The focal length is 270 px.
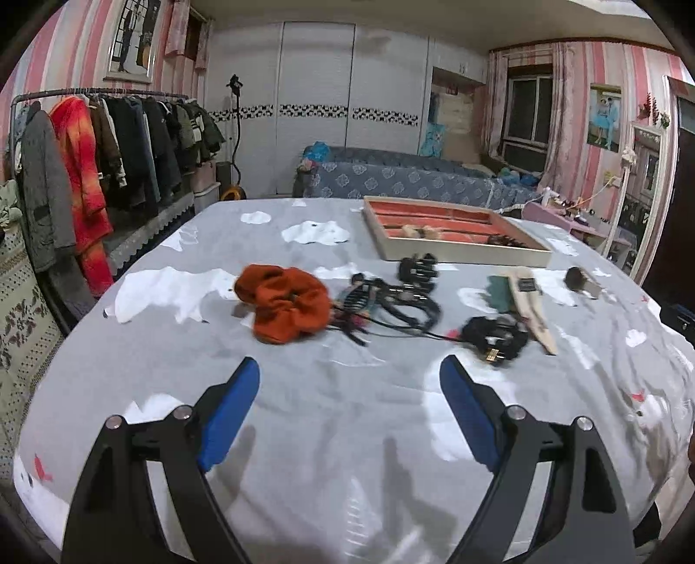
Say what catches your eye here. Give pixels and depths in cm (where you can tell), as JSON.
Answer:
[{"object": "orange scrunchie", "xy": [285, 303], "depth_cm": 22.8}, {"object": "black scrunchie", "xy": [495, 334], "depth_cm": 23.1}, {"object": "clothes rack", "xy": [87, 165]}, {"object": "cream fluffy hair clip", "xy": [532, 303], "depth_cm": 26.6}, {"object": "grey band", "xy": [582, 280]}]

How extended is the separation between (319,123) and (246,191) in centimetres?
132.0

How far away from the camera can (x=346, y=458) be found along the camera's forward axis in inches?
5.53

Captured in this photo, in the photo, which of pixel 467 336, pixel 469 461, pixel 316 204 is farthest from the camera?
pixel 316 204

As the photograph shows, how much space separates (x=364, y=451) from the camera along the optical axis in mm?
145

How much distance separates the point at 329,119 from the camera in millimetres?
2980

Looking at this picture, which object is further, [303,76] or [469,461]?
[303,76]

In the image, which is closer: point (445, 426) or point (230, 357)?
point (445, 426)

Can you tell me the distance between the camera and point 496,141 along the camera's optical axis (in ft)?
9.291

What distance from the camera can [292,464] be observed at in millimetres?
133

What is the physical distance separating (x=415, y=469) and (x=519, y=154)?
12.644ft

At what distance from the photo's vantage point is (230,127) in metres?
2.812

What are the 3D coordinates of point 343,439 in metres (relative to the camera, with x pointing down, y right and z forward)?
(0.100, -0.003, 0.152)

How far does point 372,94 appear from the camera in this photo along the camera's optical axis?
111.48 inches

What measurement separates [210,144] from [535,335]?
2.626 meters

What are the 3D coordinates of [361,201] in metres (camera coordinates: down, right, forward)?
(-0.200, 0.033, 0.623)

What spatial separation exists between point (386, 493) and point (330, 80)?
3.743 m

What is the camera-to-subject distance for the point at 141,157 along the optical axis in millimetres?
1063
